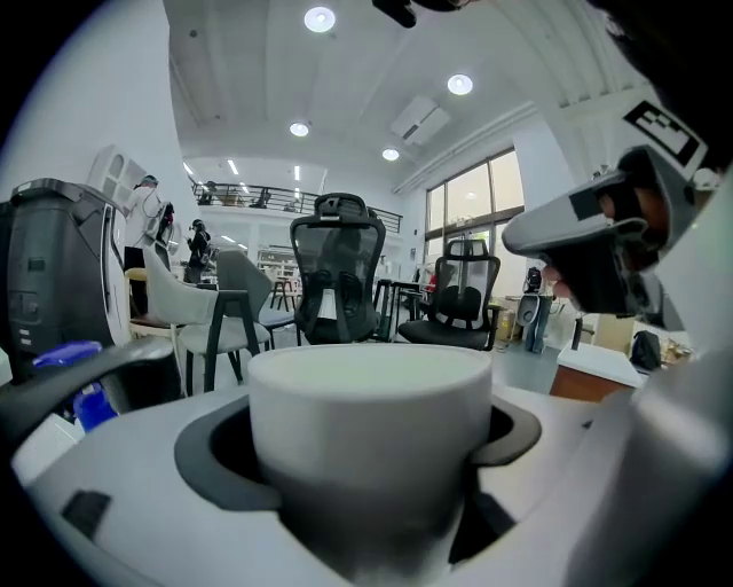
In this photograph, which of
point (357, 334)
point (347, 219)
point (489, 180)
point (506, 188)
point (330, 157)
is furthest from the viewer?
point (330, 157)

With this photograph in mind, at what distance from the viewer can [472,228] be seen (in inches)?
152.22

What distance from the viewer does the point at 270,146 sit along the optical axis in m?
3.993

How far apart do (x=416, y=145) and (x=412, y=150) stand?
229 millimetres

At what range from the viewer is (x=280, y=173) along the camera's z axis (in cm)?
478.8

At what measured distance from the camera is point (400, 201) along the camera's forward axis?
576.6 cm

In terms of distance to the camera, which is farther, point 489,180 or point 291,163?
point 291,163

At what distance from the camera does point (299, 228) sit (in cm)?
83.6

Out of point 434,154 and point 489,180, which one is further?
point 434,154

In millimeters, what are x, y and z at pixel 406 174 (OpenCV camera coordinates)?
(1270, -4121, 5140)

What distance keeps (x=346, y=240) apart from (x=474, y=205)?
14.764ft

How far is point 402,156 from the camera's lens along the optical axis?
15.173 feet

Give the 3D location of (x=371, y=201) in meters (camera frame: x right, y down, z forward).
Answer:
(0.104, -3.274, 5.560)

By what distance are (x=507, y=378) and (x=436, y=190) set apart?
5584 millimetres

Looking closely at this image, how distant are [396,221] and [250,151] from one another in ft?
17.860

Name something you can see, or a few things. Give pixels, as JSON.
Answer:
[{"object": "white cup", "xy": [370, 412]}]

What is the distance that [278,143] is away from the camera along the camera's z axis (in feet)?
13.197

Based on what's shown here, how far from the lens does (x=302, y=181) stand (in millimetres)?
5176
